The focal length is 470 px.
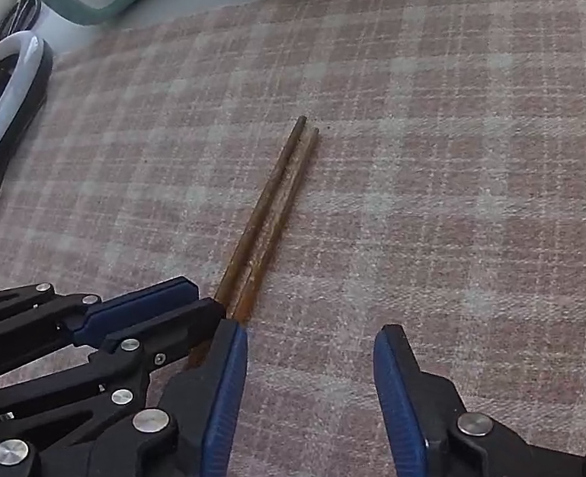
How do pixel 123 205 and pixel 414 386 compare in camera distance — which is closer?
pixel 414 386

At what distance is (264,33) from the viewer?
270 mm

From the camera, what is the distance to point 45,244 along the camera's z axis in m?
0.283

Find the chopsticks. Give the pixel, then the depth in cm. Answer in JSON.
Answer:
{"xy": [275, 191], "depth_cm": 21.7}

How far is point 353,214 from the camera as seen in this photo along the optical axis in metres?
0.198

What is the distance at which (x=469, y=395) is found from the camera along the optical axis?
15.1 cm

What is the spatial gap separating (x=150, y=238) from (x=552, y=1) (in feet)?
0.816

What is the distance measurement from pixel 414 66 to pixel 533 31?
65 millimetres

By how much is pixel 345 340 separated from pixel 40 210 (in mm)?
244

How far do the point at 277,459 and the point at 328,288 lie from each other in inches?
2.87

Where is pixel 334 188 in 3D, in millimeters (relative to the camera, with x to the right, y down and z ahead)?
(18, -22, 206)

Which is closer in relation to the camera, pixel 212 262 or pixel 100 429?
pixel 100 429

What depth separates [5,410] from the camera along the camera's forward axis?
0.386 feet

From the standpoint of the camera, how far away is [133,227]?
251 millimetres

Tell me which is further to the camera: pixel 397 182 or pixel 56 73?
pixel 56 73

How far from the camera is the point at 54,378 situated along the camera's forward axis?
0.136m

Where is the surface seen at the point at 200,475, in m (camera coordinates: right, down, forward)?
(-0.016, 0.041, 0.072)

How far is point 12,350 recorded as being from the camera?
15.8cm
